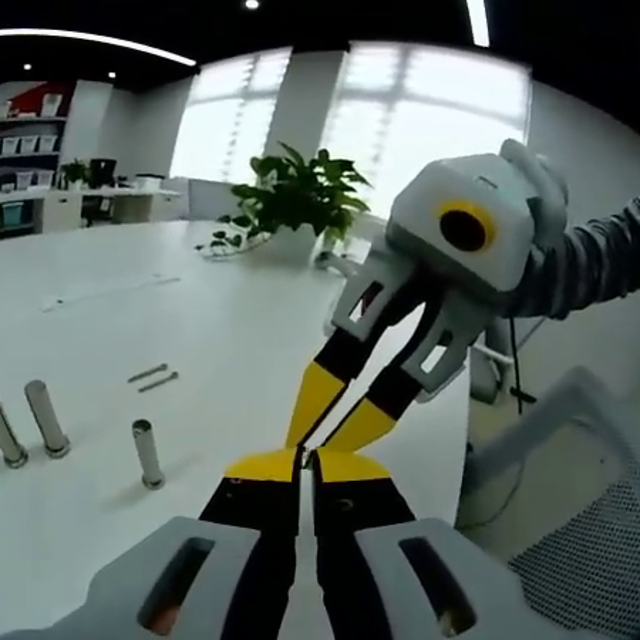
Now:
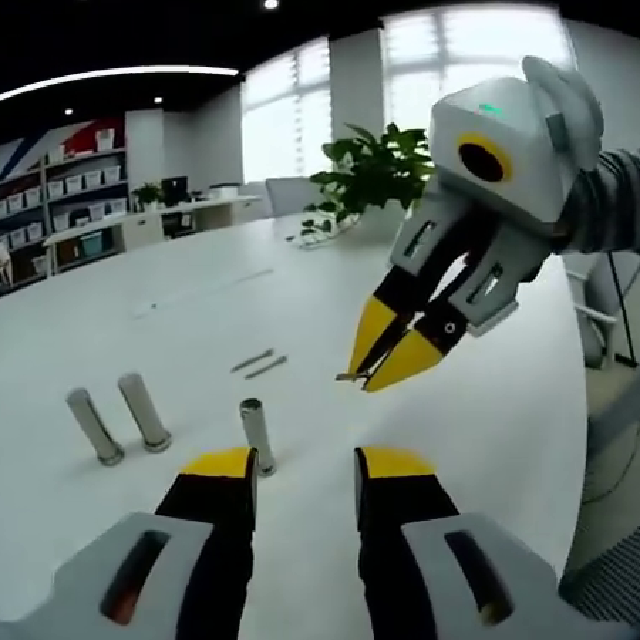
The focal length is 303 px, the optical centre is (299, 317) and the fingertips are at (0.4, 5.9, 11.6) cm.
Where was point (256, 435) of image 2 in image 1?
[146, 454]
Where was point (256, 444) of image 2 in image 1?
[146, 461]
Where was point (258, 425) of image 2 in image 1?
[147, 445]
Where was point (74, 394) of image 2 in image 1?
out of view
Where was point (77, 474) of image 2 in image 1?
out of view
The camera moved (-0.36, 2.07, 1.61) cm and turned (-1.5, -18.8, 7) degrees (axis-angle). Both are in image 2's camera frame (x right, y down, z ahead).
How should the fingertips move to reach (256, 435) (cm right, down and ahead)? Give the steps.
In image 1: (146, 454)
Lens distortion: too large to triangulate
Estimated depth ≈ 17.3 cm
Right of the camera ≈ -2.6 cm
Down from the camera ≈ 7.2 cm
From the fingertips = (right, down, depth) − fingertips = (-2.6, 7.2, 17.3) − (0.4, 5.9, 11.6) = (-3.0, 1.3, 5.7) cm
Would closing now pinch that exact spot? no
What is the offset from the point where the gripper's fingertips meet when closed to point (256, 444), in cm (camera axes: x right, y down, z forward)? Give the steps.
In image 1: (146, 461)
Lens distortion: too large to triangulate
Estimated depth ≈ 17.7 cm
Right of the camera ≈ -2.7 cm
Down from the camera ≈ 8.0 cm
From the fingertips = (right, down, depth) − fingertips = (-2.7, 8.0, 17.7) − (0.4, 5.9, 11.6) = (-3.1, 2.1, 6.1) cm
Would closing now pinch that exact spot? no
